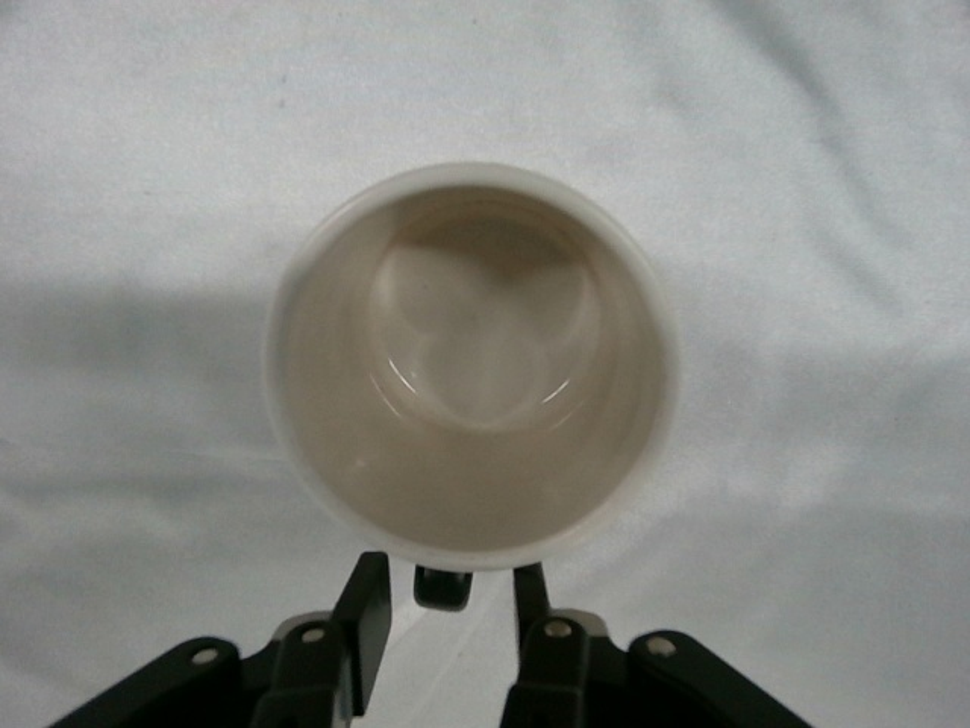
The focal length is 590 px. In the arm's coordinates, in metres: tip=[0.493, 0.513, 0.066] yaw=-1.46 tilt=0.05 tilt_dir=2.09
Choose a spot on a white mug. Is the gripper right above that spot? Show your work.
White mug: at (473, 349)
Where the gripper would land: (450, 580)
Error right in the picture ~ 0.005 m
Error up in the picture ~ 0.059 m
Picture right, in the arm's axes = (cos(yaw), sin(yaw)) = (cos(-1.46), sin(-1.46)) = (0.111, -0.994)
Picture up, in the arm's axes = (-sin(yaw), cos(yaw)) = (0.994, 0.111)
Move = error right * picture right + error up * picture up = 0.005 * (0.111, -0.994) + 0.059 * (0.994, 0.111) = (0.059, 0.002) m
Target = tip + move = (0.493, 0.513) + (0.059, 0.002) = (0.552, 0.515) m
Length of the move = sqrt(0.059**2 + 0.002**2) = 0.059 m
Lined up (within 0.02 m)? 0.059 >= 0.02, so no
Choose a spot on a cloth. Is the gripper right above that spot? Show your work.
Cloth: at (779, 144)
Where the gripper would land: (450, 580)
Error right in the picture ~ 0.113 m
Error up in the picture ~ 0.131 m
Picture right, in the arm's axes = (cos(yaw), sin(yaw)) = (cos(-1.46), sin(-1.46)) = (0.111, -0.994)
Picture up, in the arm's axes = (-sin(yaw), cos(yaw)) = (0.994, 0.111)
Move = error right * picture right + error up * picture up = 0.113 * (0.111, -0.994) + 0.131 * (0.994, 0.111) = (0.143, -0.098) m
Target = tip + move = (0.493, 0.513) + (0.143, -0.098) = (0.636, 0.415) m
Length of the move = sqrt(0.143**2 + (-0.098)**2) = 0.173 m
Lined up (within 0.02 m)? 0.173 >= 0.02, so no
